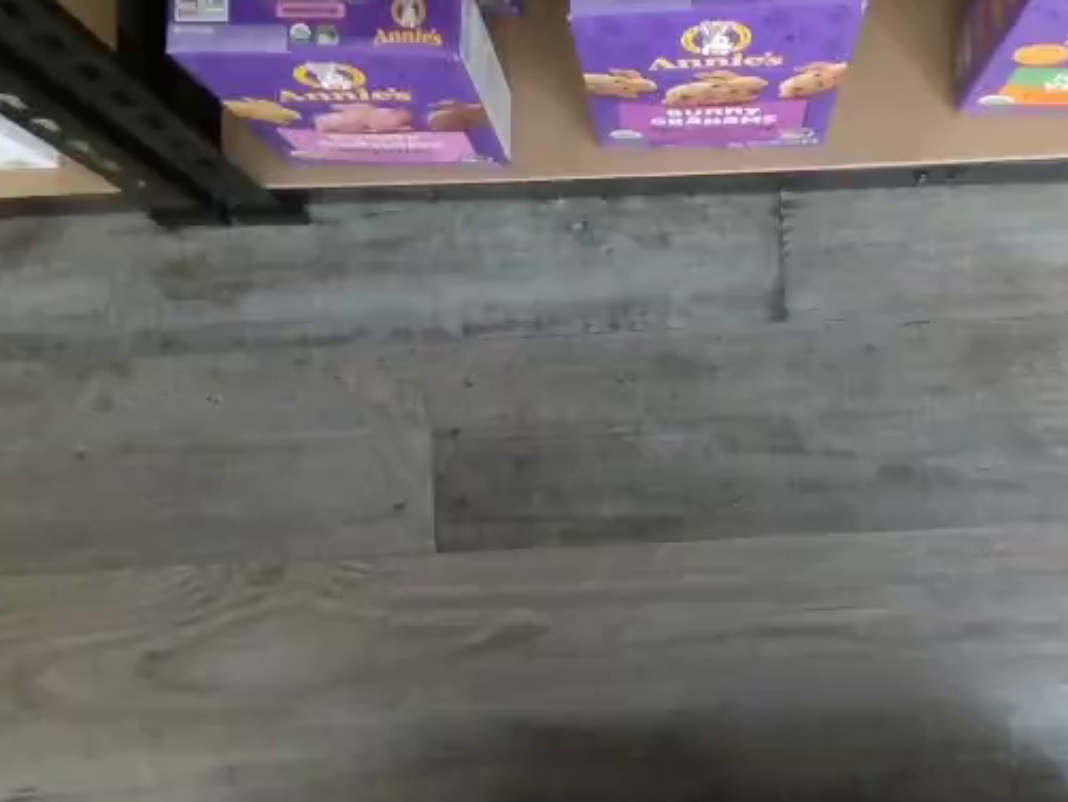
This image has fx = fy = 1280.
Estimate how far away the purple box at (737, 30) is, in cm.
61.5
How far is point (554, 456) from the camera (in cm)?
85.2
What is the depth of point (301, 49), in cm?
60.1
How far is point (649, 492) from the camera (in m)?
0.85
